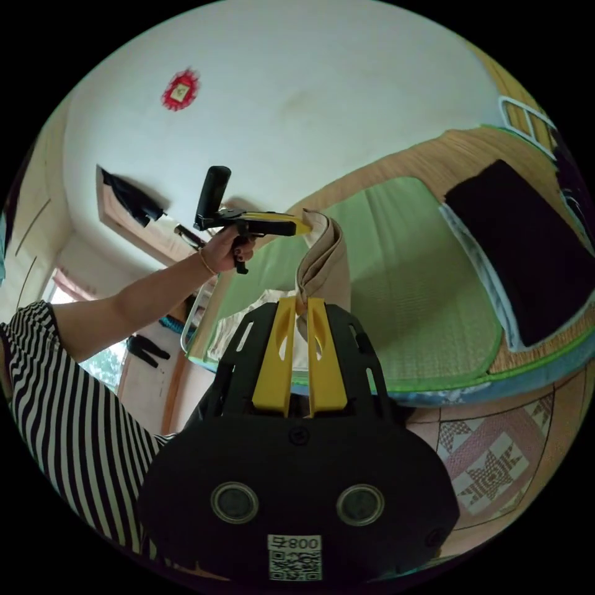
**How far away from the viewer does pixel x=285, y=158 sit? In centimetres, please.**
about 99.8 centimetres

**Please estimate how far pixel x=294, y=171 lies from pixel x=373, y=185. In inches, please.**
about 24.5 inches

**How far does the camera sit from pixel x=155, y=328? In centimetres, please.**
about 322.2 centimetres

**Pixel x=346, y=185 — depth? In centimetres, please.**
about 98.4 centimetres

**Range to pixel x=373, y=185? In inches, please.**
about 32.0 inches

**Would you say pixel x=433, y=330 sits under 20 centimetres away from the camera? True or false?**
false

